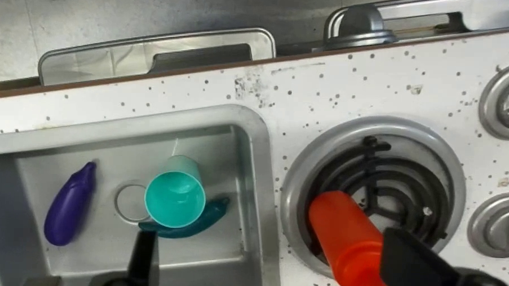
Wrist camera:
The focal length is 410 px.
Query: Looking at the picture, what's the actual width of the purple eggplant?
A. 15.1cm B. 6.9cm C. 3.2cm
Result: C. 3.2cm
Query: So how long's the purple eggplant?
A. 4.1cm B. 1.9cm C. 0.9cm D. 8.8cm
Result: D. 8.8cm
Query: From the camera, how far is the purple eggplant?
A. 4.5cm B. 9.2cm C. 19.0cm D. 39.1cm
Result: D. 39.1cm
